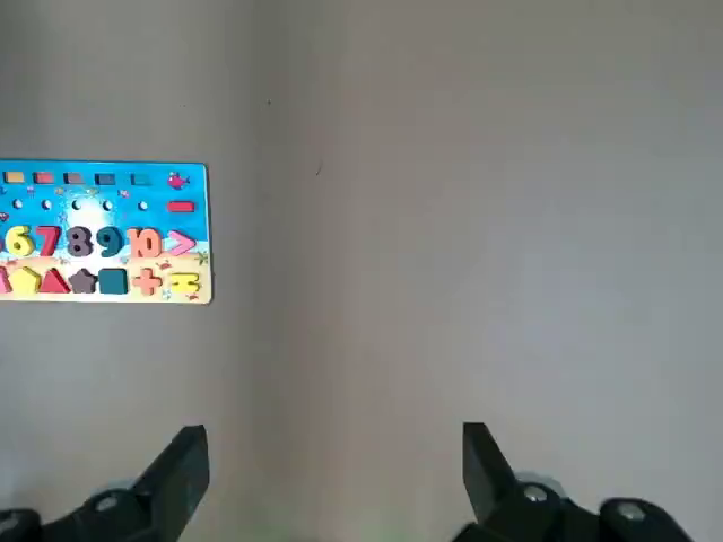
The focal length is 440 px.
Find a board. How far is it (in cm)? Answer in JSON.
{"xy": [116, 232], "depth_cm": 55.0}
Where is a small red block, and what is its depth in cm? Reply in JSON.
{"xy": [53, 282], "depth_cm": 56.1}
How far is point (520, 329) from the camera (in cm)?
57.8
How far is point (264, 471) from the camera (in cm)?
61.6
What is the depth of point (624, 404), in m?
0.60
